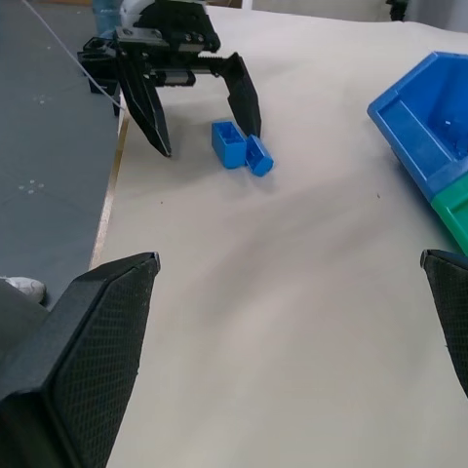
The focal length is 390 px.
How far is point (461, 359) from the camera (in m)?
0.08
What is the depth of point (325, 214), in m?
0.26
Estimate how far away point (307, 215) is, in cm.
25.5
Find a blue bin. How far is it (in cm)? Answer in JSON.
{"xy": [456, 109], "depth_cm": 32.2}
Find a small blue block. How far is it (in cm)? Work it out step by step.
Location: (228, 141)
Endpoints: (229, 122), (229, 168)
Span in the image = 168 - 122 = 46 px
Actual span ~ 3.3 cm
Distance from the camera = focal length * actual span / span in the image = 390 * 3.3 / 46 = 28.0 cm
